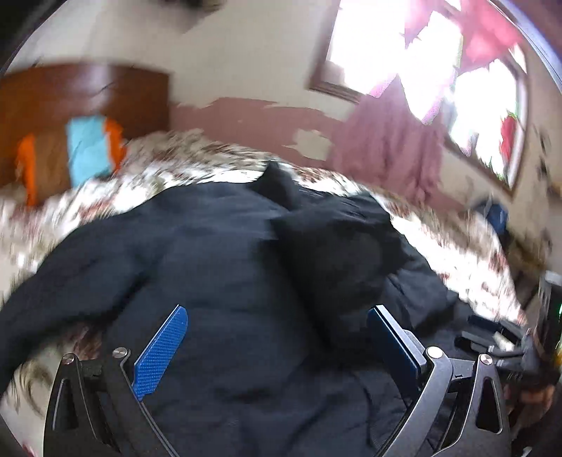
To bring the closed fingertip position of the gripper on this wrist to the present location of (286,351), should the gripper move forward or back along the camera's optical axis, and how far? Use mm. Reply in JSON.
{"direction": "forward", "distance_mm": 31}

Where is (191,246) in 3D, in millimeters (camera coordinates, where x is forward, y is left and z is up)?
(210, 88, -2)

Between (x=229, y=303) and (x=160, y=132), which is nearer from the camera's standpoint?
(x=229, y=303)

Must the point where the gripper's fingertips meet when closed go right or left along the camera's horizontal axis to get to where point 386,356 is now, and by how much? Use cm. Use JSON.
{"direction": "right", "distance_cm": 5.0}

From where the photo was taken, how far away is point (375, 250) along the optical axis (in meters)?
0.201

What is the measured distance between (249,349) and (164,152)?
1.028 metres

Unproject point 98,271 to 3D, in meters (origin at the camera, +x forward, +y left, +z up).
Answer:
(0.144, 0.161, -0.024)

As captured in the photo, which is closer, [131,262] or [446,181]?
[131,262]

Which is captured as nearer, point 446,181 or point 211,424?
point 211,424

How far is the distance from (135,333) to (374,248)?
0.229 m

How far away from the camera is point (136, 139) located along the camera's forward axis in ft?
2.679

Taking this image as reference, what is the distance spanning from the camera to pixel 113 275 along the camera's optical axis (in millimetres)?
149

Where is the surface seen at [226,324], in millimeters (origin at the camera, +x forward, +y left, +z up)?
(163, 41, -65)

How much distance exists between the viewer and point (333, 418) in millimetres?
121

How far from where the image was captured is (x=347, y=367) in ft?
0.542

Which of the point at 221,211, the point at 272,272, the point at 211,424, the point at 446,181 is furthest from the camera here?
the point at 446,181

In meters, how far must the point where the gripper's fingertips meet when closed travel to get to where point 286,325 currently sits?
0.062

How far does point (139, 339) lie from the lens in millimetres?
129

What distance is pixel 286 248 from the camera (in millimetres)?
229

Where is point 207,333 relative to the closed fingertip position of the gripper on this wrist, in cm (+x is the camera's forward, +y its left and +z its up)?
(2.1, 5.4, -3.4)

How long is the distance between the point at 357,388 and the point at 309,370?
5.1 centimetres

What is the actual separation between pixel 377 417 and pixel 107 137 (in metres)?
1.010

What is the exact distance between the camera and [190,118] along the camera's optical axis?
110.5 centimetres

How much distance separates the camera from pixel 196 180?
2.116ft

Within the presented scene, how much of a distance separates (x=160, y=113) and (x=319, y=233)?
1326mm

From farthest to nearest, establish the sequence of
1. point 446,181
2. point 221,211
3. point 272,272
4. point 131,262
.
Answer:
point 446,181, point 221,211, point 272,272, point 131,262

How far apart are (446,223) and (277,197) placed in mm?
1142
